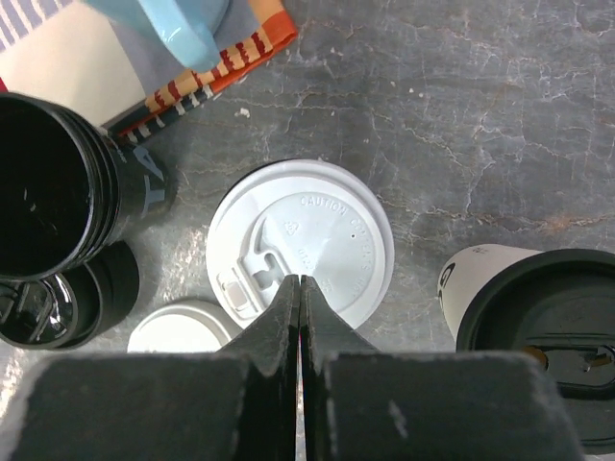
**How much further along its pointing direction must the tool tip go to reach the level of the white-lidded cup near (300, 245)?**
0.024 m

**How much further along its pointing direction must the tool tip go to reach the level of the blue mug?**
0.102 m

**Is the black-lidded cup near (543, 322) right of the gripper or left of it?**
right

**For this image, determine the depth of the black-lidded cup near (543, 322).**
0.143 m

